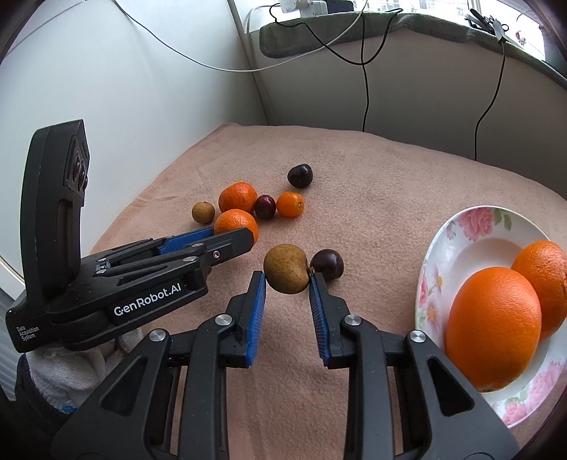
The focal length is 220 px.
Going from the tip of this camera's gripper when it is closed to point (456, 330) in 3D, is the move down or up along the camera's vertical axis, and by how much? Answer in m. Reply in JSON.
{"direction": "down", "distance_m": 0.021}

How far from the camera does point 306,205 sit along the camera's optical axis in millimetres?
220

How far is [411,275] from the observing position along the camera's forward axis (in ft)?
0.48

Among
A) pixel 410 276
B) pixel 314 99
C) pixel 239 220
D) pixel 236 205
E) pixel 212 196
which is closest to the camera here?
pixel 410 276

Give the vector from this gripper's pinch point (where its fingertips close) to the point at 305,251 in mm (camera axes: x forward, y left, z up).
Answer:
(57, -17, 13)

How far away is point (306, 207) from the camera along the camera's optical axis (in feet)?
0.72

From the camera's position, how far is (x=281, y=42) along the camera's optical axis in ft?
1.12

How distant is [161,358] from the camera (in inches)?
2.11

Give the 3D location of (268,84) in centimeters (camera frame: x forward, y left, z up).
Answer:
(44.6, 3.9, 33.2)

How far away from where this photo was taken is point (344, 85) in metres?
0.35

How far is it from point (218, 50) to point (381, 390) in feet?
1.75

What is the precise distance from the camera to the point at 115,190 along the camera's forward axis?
272 mm

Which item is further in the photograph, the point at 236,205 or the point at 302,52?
the point at 302,52

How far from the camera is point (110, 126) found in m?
0.23

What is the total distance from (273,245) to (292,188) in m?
0.08

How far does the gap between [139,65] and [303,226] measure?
14.30 inches

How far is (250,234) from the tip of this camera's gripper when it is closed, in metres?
0.05

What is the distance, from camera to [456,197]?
0.18 meters

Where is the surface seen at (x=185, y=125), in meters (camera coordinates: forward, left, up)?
(0.352, 0.187, 0.185)

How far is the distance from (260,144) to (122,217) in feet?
0.84

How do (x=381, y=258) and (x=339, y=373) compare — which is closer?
(x=339, y=373)

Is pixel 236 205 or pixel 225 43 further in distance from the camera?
pixel 225 43

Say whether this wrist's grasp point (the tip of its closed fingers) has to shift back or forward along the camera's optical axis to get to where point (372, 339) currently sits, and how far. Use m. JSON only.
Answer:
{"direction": "back", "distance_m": 0.065}

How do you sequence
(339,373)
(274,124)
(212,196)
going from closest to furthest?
(339,373) → (212,196) → (274,124)

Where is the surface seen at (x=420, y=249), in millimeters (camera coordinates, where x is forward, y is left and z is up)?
(157, -114, -22)

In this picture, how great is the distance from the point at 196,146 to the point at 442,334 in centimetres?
44.9

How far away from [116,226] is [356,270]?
349 millimetres
